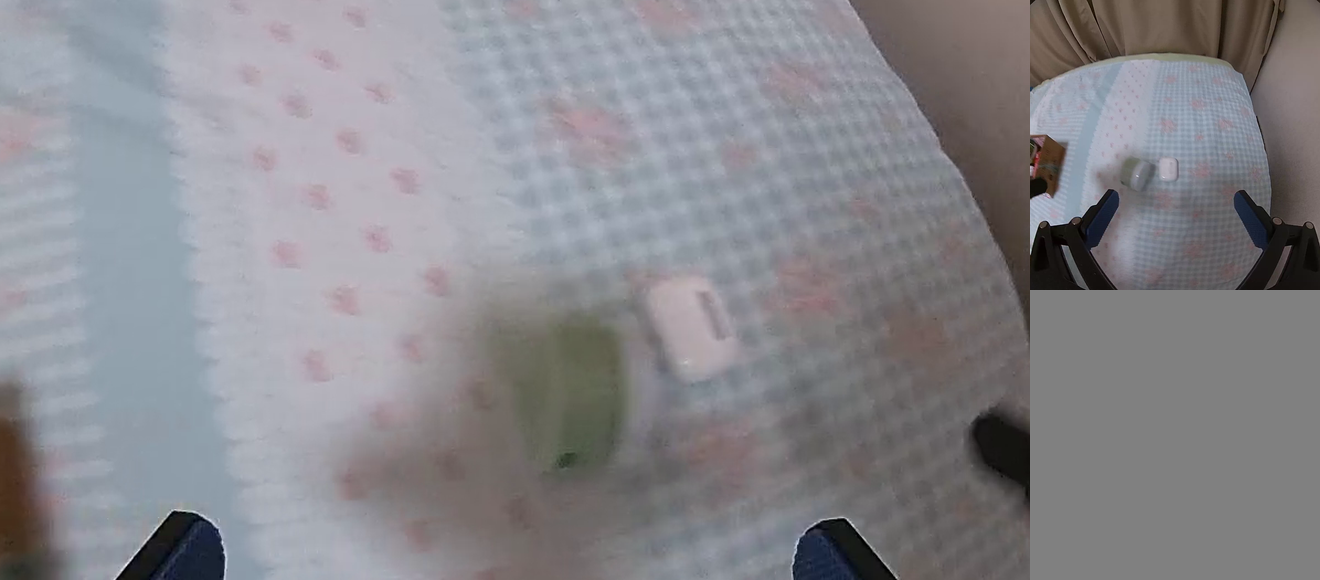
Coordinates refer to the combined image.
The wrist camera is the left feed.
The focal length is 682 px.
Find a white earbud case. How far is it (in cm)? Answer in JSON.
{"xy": [690, 328], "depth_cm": 29.1}
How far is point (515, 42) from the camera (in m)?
0.331
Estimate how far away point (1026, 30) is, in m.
0.409
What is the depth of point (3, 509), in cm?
22.8
